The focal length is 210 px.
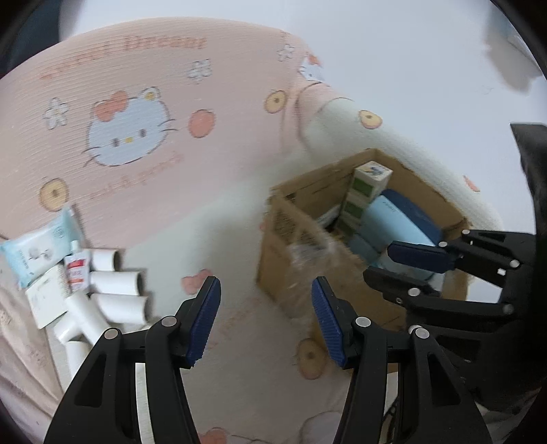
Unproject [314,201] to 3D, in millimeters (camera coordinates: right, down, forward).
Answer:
(61, -38, 299)

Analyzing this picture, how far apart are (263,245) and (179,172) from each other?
28.4 centimetres

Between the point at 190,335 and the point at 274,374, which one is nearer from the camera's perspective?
the point at 190,335

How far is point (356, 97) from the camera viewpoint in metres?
0.42

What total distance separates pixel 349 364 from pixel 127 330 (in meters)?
0.32

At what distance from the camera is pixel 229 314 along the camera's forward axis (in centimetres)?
30.1

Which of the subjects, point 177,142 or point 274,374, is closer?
point 274,374

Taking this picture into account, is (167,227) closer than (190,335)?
No

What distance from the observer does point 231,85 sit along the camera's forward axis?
1.170 ft

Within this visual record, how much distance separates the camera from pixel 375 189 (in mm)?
312

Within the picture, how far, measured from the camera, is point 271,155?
20.94 inches

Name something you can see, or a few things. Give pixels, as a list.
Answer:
- wipes pack (41, 251)
- white wall (410, 68)
- small white carton (48, 295)

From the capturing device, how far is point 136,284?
266 millimetres

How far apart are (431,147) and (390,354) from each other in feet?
1.41

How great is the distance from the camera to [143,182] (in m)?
0.38

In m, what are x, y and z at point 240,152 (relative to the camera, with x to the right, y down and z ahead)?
(-0.072, -0.178, 0.470)

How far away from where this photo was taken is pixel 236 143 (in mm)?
448

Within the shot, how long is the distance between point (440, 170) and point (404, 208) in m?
0.11
